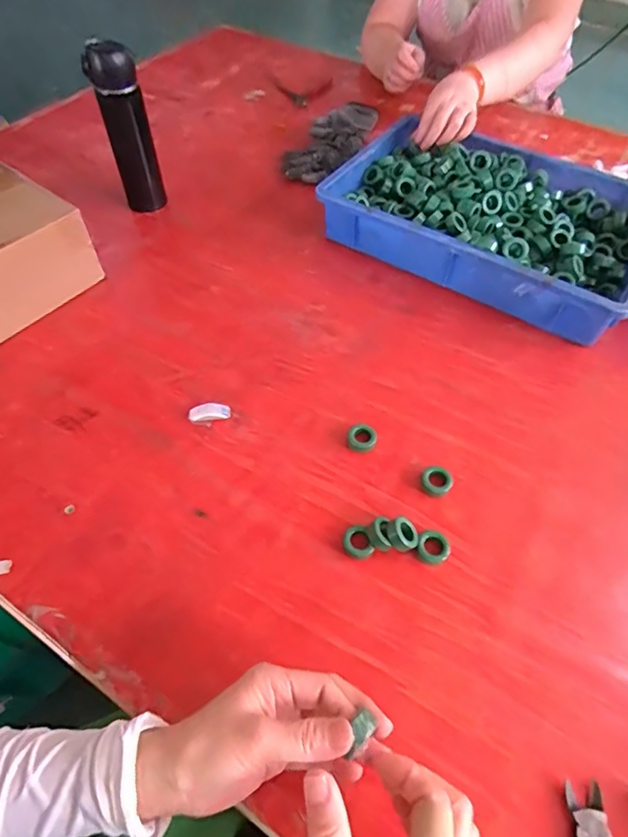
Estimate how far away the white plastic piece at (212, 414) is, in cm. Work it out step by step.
Opposite edges: (187, 416), (231, 410)
Physical size ≈ 4.9 cm
Size in the image = √((231 - 187)² + (416 - 410)²) = 44 px
Focal length ≈ 500 px
Distance = focal length × physical size / size in the image = 500 × 4.9 / 44 = 55.7 cm
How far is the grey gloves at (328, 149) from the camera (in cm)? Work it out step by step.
Opposite edges: (291, 181), (367, 105)
Physical size ≈ 19.4 cm
Size in the image = √((367 - 291)² + (181 - 105)²) = 107 px
Distance = focal length × physical size / size in the image = 500 × 19.4 / 107 = 90.7 cm
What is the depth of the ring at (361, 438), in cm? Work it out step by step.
Opposite edges: (346, 438), (377, 438)
Physical size ≈ 3.3 cm
Size in the image = 377 - 346 = 31 px
Distance = focal length × physical size / size in the image = 500 × 3.3 / 31 = 53.2 cm
